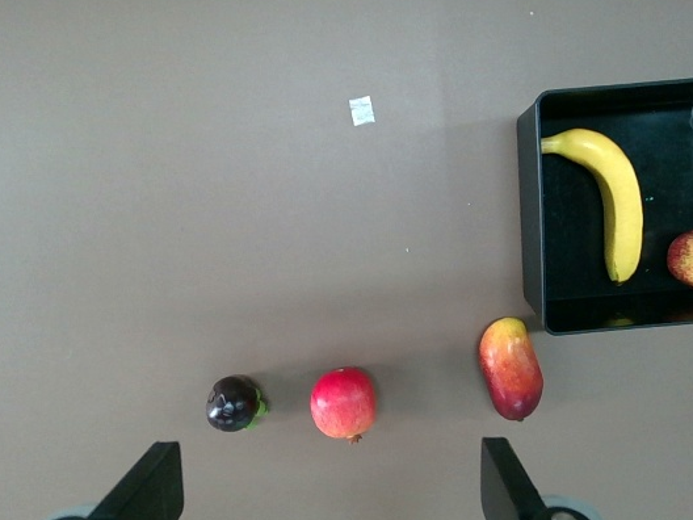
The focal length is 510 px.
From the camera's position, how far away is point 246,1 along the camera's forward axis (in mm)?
566

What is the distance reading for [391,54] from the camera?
56.7cm

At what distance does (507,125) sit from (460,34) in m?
0.114

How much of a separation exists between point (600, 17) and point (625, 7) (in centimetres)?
2.9

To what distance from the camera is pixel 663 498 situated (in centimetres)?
62.9

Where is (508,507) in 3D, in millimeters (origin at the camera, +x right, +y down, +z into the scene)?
(38, 59, 118)

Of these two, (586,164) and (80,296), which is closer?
(586,164)

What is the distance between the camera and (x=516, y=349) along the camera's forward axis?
1.844 ft

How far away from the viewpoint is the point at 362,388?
57.7cm

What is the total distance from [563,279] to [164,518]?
1.813ft

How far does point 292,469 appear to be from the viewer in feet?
2.128

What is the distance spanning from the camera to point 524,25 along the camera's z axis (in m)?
0.555

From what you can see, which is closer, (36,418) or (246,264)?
(246,264)

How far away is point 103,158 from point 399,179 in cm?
34.7

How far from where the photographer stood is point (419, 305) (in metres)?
0.608

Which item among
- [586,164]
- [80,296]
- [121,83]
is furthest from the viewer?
[80,296]

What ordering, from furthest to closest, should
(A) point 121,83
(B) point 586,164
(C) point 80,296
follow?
(C) point 80,296 → (A) point 121,83 → (B) point 586,164

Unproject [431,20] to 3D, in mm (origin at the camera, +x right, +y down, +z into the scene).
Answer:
(94, -266, 559)

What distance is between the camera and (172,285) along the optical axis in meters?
0.621

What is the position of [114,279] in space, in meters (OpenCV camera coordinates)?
(-0.279, 0.023, 0.623)

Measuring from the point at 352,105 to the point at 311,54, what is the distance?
7.2cm

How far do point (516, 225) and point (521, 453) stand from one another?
28.8 centimetres

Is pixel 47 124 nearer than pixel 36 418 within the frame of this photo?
Yes
